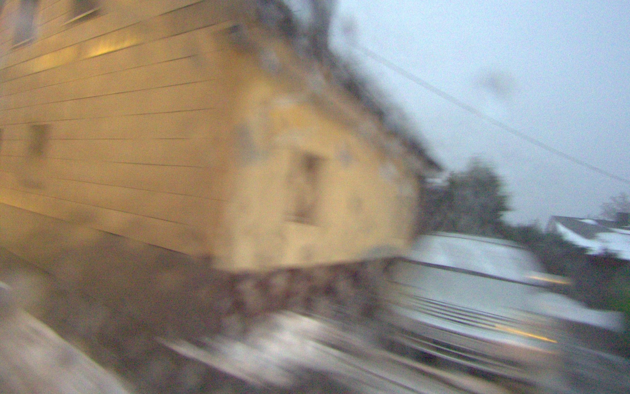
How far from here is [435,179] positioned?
33.0ft

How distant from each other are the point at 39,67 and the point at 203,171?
425 cm

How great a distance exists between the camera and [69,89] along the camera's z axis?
444 centimetres

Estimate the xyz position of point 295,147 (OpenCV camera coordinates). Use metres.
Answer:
(-0.20, -0.55, 3.13)

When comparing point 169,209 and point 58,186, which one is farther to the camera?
point 58,186

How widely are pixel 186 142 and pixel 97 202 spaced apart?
1687 mm

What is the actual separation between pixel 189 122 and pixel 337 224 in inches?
116

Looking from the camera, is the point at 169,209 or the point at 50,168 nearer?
the point at 169,209

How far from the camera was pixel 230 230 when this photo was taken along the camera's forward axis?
3.35 m

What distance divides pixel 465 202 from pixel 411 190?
5.73 feet

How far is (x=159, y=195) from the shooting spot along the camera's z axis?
324cm

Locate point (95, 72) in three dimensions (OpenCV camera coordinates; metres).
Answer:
(-2.79, -1.62, 4.09)

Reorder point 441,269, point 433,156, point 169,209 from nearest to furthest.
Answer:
point 169,209 < point 441,269 < point 433,156

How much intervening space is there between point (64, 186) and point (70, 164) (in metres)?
0.30

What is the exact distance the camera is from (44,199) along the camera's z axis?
4.62 m

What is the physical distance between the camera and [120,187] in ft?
11.9

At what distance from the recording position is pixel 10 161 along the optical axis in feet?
17.9

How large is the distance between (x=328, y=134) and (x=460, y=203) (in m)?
6.00

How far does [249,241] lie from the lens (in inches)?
143

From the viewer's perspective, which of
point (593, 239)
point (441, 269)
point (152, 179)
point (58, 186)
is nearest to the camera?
point (152, 179)

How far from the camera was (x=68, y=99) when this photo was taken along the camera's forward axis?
447cm

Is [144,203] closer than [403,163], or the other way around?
[144,203]

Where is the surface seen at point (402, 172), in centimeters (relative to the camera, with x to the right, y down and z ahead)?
(219, -81, 825)
